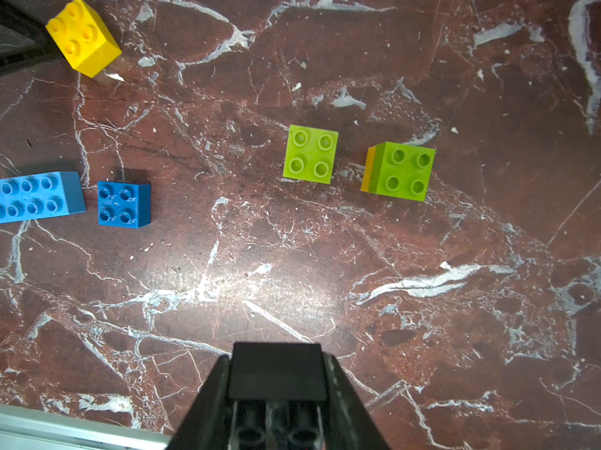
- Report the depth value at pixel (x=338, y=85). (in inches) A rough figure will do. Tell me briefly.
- From the viewpoint of this photo, pixel (x=338, y=85) is 8 inches away.
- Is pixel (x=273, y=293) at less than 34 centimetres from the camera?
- Yes.
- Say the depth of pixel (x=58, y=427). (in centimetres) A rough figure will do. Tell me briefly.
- Measured from the camera, pixel (x=58, y=427) is 23 centimetres away.
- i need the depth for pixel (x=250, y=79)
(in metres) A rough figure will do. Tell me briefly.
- Along the camera's viewing axis, pixel (x=250, y=79) is 0.20 metres out.
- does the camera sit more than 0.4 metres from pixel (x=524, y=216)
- No.
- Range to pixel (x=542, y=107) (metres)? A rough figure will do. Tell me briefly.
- The camera sees pixel (x=542, y=107) at a depth of 0.21 metres.
